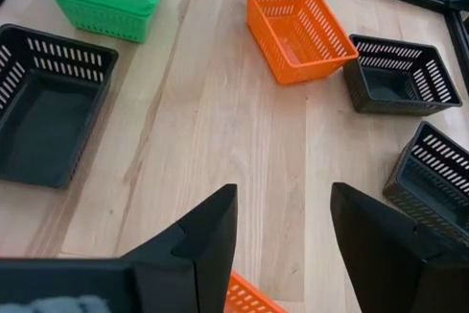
Only counting the approach direction, the black basket located at x=25, y=101 is forward of the fingertip plane by 0.226 meters.
The side offset from the fingertips to the black basket located at x=25, y=101 works out to 0.254 meters to the left.
The lateral move that lines the hand up with the green basket located at x=93, y=16 is 0.197 meters to the left.
The forward offset of the green basket located at x=93, y=16 from the gripper's fingertips along the tool axis is 0.291 meters.
